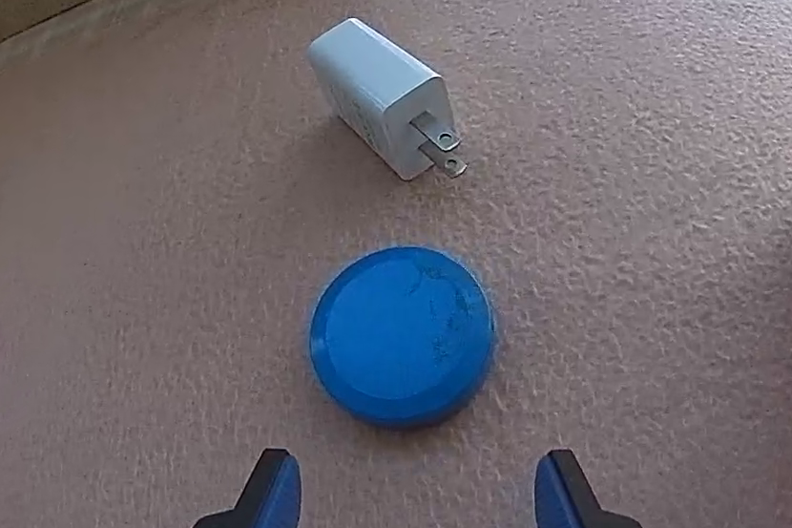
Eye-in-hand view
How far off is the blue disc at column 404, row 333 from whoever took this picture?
That's 152mm.

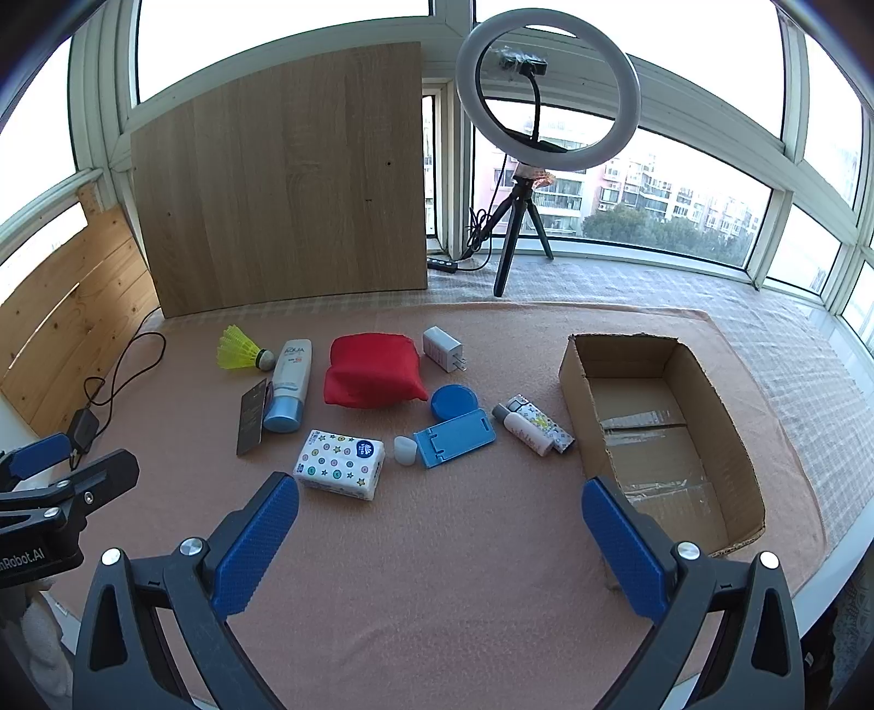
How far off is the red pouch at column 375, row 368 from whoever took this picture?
That's 335mm.

